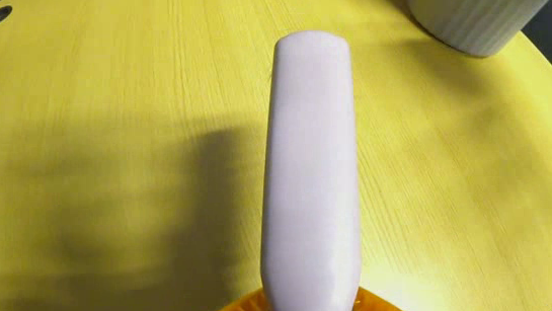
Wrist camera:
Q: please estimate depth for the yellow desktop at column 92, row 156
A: Looks like 25.4 centimetres.
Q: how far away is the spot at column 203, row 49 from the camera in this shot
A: It's 32.9 centimetres away.
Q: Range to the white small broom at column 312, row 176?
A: Close to 12.4 centimetres.
